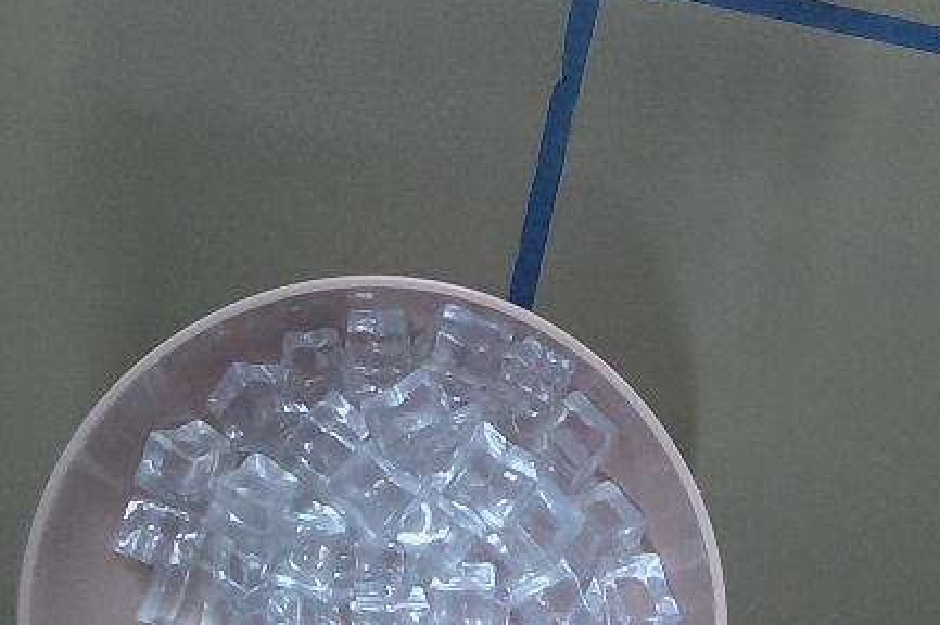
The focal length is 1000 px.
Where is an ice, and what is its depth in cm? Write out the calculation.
Location: (185, 461)
Opposite edges: (157, 497), (209, 425)
Apparent size = √((209 − 157)² + (497 − 425)²) = 89 px
Physical size ≈ 2.8 cm
Depth = focal length × physical size / apparent size = 1000 × 2.8 / 89 = 31.5 cm
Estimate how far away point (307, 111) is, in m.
0.38
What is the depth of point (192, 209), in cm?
38.1
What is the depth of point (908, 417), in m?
0.38
